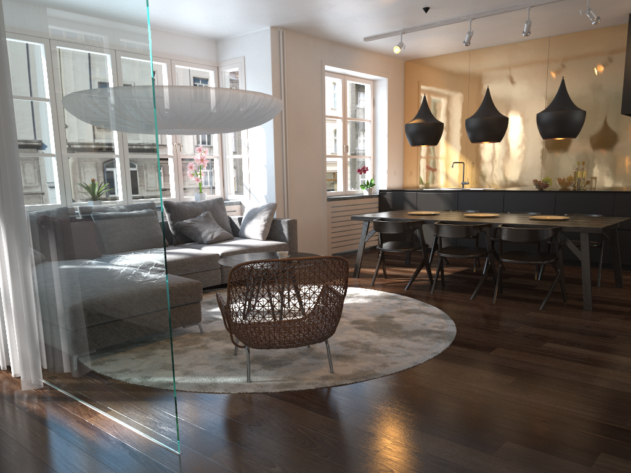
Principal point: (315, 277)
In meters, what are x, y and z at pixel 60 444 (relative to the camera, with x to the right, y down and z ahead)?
(-1.11, 0.73, 2.38)

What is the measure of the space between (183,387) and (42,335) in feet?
2.78

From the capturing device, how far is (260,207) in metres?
6.07

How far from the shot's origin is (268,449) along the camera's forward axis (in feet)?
7.55

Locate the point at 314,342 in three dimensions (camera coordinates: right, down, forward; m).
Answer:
(-0.01, 0.37, 3.05)

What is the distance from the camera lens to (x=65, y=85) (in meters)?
2.42

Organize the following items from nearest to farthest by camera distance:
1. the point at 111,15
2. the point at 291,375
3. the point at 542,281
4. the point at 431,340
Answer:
the point at 111,15, the point at 291,375, the point at 431,340, the point at 542,281

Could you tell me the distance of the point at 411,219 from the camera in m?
5.45

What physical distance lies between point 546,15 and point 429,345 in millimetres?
4431

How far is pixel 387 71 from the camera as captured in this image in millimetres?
7975

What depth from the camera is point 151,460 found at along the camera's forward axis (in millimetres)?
2234

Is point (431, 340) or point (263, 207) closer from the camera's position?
point (431, 340)

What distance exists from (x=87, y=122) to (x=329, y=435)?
1726 millimetres

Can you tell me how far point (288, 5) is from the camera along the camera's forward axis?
541cm

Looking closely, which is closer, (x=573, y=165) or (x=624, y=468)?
(x=624, y=468)

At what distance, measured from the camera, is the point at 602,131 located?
6.67 m

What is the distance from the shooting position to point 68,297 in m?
2.74

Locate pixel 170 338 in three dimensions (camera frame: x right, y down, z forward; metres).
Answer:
(-0.58, 0.24, 2.18)

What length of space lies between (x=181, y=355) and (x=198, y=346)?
7.6 inches

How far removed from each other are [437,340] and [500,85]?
16.6ft

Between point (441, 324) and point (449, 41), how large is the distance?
4609mm

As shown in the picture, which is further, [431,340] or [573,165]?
[573,165]

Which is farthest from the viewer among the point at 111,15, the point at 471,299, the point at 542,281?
the point at 542,281
